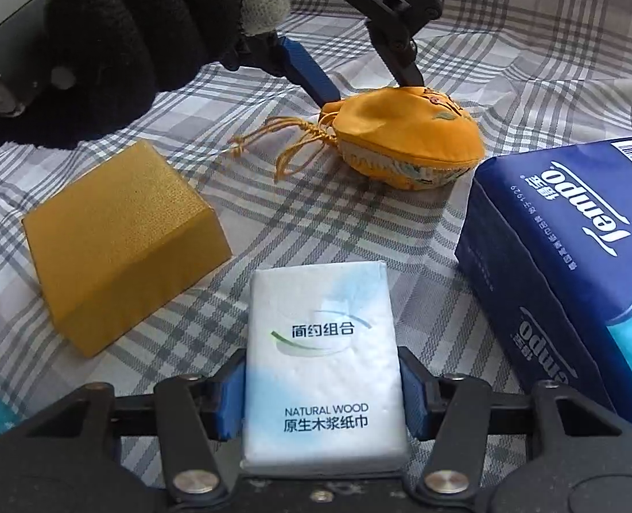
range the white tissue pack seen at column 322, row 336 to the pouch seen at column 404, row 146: 0.108 metres
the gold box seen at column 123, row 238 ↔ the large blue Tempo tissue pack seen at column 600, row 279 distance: 0.182 metres
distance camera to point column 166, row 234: 0.173 metres
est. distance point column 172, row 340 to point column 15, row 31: 0.139 metres
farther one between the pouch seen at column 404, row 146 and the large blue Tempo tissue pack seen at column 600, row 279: the pouch
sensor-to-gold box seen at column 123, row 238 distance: 0.175 metres
